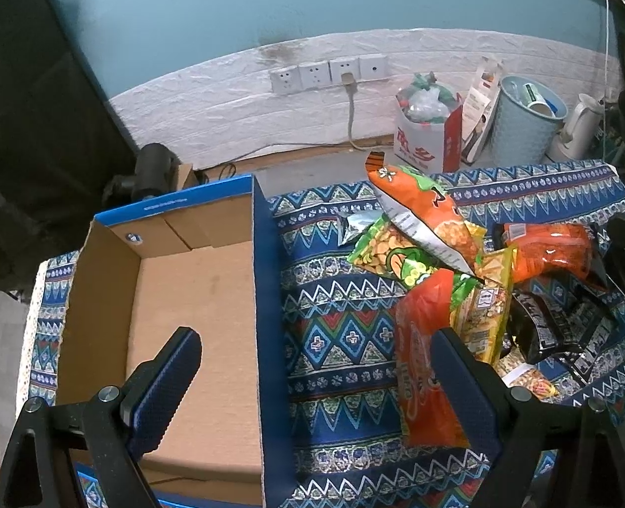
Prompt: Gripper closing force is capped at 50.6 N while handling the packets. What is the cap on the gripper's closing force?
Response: 50.6 N

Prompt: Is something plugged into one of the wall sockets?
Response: Yes, a plug with a cord.

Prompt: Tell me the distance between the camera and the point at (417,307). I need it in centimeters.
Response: Around 24.1 cm

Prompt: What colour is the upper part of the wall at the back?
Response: The upper part of the wall is light blue.

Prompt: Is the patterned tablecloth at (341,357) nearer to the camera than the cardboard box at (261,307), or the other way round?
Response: The cardboard box

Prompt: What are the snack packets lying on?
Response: The snack packets are lying on a patterned cloth.

